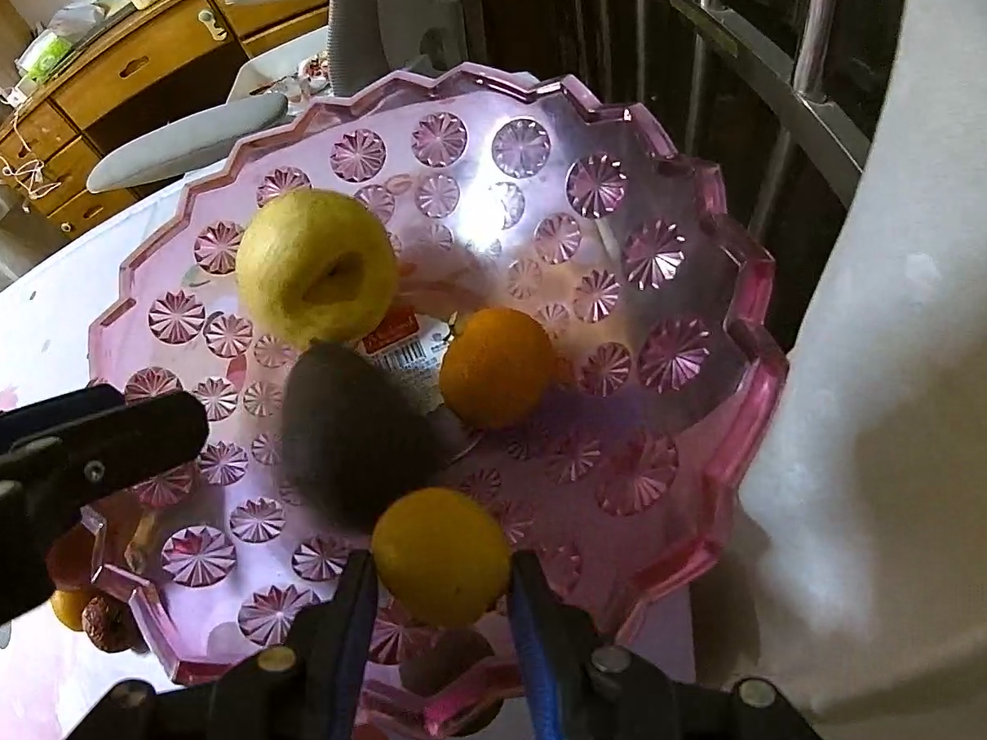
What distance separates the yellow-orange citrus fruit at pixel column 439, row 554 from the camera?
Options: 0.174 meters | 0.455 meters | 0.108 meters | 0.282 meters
0.108 meters
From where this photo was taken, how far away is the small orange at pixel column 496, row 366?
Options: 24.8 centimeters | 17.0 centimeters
17.0 centimeters
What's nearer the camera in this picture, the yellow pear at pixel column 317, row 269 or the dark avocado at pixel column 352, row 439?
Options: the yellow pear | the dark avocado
the dark avocado
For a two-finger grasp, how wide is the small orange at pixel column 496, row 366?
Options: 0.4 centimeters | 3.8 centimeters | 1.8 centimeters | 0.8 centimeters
3.8 centimeters
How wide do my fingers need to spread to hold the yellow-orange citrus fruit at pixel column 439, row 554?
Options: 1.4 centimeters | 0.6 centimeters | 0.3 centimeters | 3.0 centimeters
3.0 centimeters
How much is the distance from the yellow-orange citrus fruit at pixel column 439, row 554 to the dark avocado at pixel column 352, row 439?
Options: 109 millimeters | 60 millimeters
60 millimeters
